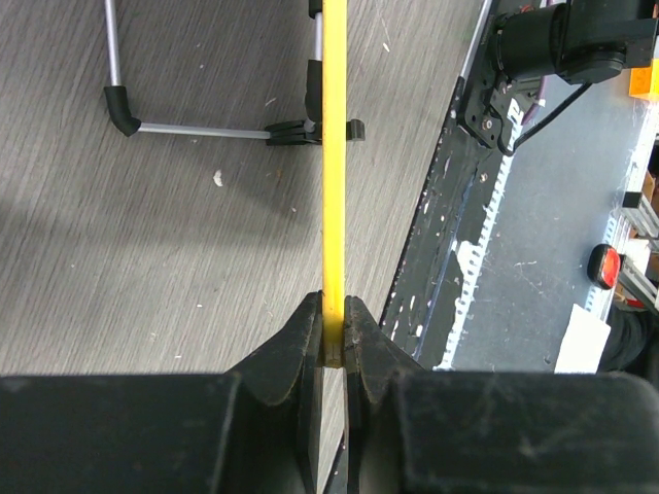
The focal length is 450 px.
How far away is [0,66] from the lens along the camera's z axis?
210 millimetres

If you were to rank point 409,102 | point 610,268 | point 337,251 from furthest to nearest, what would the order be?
point 610,268 > point 409,102 > point 337,251

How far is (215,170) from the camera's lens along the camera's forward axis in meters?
0.285

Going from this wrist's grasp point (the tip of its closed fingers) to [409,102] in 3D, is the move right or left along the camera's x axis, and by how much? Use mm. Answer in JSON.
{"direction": "right", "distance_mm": 70}

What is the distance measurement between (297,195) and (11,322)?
18.7 centimetres

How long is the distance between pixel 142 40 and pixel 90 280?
5.34 inches

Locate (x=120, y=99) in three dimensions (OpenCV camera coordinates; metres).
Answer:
(-0.109, -0.078, 0.235)

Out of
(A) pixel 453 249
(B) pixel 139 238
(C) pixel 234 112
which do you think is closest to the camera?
(B) pixel 139 238

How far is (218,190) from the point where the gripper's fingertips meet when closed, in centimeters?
16.6

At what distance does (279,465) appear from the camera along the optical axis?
54 mm

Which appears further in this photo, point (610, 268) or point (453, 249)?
point (610, 268)

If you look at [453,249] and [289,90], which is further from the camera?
[453,249]

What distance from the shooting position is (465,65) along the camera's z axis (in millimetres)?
433

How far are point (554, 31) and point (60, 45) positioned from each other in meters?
0.390

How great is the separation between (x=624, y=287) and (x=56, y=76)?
0.956m

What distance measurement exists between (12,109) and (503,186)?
0.454 meters

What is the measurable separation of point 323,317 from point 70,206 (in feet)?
0.601

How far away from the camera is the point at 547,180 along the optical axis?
57.3 centimetres

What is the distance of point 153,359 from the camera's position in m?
0.276

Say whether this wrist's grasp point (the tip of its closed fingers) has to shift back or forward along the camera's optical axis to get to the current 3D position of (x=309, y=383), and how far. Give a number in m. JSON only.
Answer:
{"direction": "back", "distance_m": 0.074}

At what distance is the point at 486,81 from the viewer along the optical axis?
0.445 meters

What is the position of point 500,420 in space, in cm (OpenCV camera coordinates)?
(1.2, 1.2, 3.1)

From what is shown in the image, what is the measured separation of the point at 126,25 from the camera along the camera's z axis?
0.241 m

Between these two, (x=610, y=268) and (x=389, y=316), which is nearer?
(x=389, y=316)

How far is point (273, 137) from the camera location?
0.302 meters

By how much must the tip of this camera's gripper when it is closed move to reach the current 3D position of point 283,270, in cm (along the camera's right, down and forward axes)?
(-3.4, -0.2, 18.0)

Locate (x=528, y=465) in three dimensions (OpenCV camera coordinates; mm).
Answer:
(13, 15, 29)
